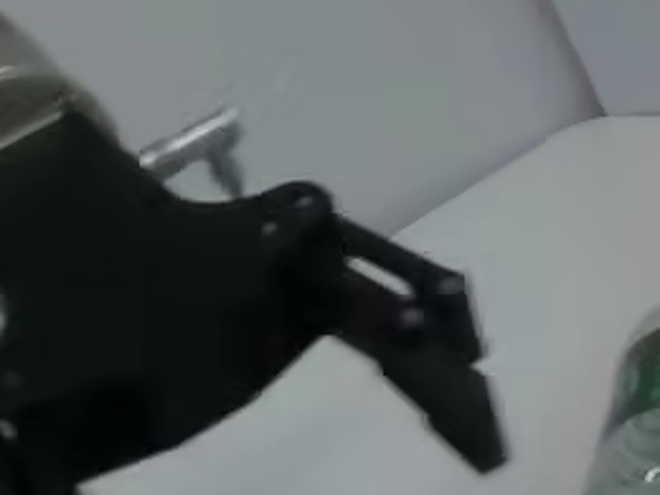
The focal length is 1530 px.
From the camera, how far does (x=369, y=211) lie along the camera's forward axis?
0.912 meters

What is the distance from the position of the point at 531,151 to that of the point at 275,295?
59.7cm

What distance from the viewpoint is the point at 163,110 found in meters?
0.854

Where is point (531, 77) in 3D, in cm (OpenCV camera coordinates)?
(12.1, -10.3, 93.8)

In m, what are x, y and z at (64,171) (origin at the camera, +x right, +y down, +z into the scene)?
(-0.062, -0.018, 0.356)

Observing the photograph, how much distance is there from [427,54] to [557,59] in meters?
0.085

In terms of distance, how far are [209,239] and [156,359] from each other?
0.032 m

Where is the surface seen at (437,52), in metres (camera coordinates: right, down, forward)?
(0.063, -0.115, 0.912)

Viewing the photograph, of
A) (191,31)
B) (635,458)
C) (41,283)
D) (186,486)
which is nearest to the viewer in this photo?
(41,283)

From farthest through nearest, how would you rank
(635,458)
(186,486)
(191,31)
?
(191,31), (186,486), (635,458)

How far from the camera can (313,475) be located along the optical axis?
2.099ft

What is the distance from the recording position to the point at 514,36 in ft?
3.048

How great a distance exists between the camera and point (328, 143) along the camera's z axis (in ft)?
2.938

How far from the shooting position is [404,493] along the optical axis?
0.584 m

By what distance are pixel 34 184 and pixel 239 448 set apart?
0.370m

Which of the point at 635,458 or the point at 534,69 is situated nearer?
the point at 635,458

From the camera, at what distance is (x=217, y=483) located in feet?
2.231

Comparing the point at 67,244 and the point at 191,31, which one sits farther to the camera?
the point at 191,31

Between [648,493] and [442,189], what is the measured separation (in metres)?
0.546

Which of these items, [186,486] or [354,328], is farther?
[186,486]

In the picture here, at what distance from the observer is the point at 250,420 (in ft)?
2.406

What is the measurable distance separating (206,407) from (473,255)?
0.473 m

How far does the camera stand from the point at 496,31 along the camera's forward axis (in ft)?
3.031
